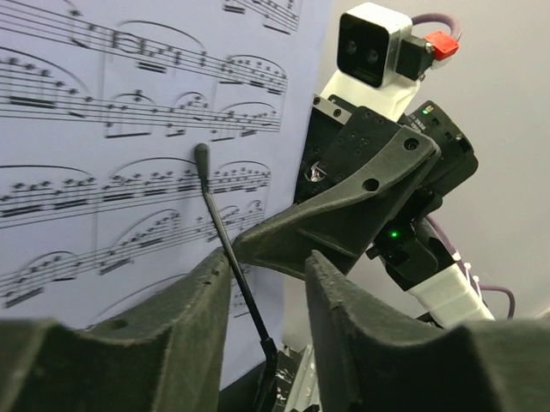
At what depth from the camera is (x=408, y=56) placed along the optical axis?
0.747 feet

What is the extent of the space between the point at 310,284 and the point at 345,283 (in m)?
0.03

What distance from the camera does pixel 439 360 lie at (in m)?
0.04

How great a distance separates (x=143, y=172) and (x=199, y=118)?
1.12 inches

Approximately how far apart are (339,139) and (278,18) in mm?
98

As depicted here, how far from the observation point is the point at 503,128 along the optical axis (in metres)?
0.65

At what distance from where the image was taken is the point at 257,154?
0.17 meters

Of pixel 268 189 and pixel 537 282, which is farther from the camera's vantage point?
pixel 537 282

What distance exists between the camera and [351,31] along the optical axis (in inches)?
9.20

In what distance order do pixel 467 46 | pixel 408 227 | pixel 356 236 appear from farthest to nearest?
pixel 467 46, pixel 408 227, pixel 356 236

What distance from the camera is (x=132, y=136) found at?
0.380 ft

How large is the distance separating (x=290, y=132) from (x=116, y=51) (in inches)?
3.65

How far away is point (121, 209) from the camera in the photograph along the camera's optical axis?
121 mm

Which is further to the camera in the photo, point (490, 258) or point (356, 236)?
point (490, 258)

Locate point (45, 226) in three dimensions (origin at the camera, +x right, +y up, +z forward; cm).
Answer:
(-6.5, -0.6, 10.4)

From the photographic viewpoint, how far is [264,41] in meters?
0.15

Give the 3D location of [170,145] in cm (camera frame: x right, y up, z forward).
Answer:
(-3.6, 2.1, 12.8)

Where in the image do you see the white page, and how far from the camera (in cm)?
(70,171), 10.4 cm
